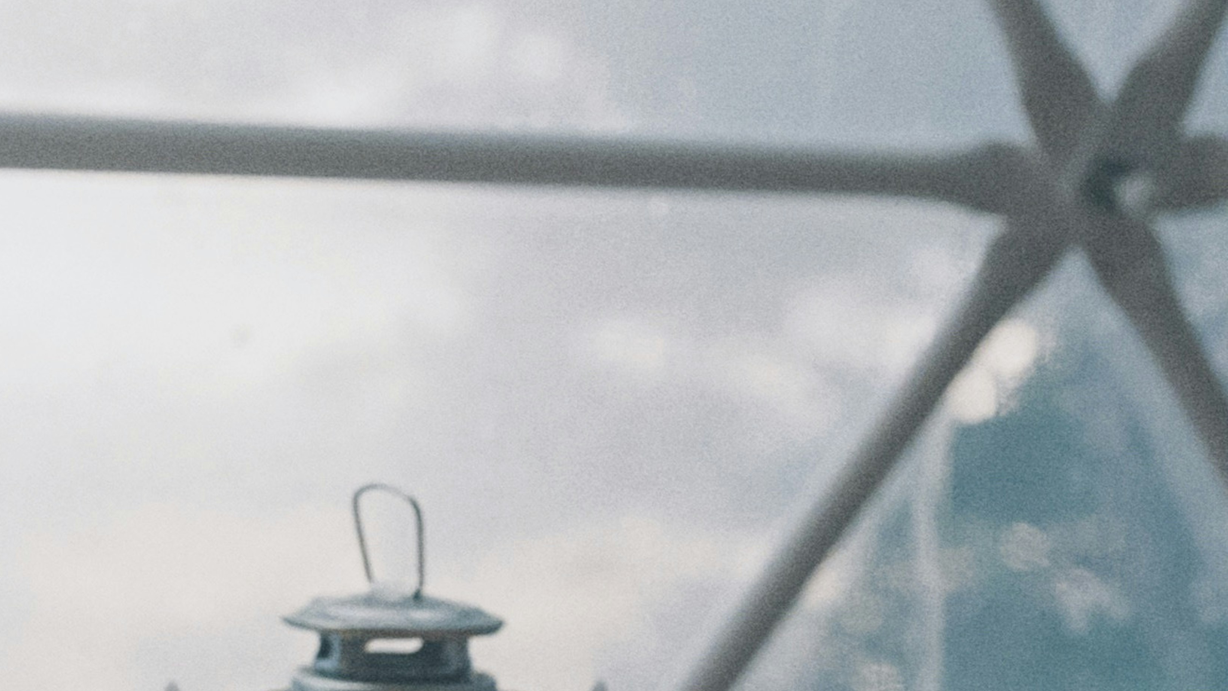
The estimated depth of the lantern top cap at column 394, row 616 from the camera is 94.1 cm.
